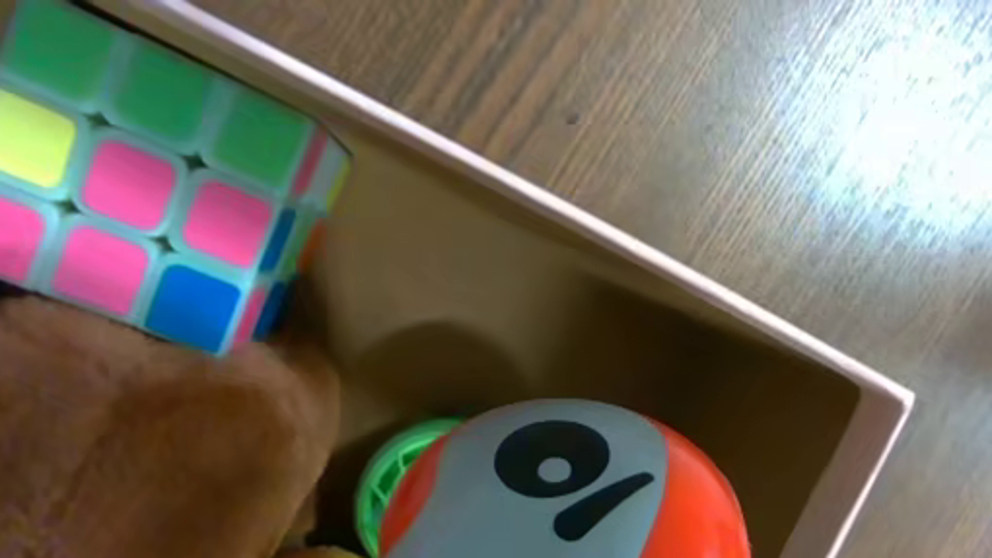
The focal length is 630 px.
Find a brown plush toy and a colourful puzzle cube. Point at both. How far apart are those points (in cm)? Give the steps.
Brown plush toy: pixel (141, 448), depth ≈ 11.4 cm
Colourful puzzle cube: pixel (144, 214), depth ≈ 12.0 cm
Difference across the image ≈ 4.4 cm
Depth difference = 12.0 − 11.4 = 0.6 cm
Distance = √(difference across the image² + depth difference²) = √(4.4² + 0.6²) = 4.4 cm
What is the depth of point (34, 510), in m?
0.10
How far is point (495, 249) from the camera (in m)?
0.19
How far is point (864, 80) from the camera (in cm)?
21.5
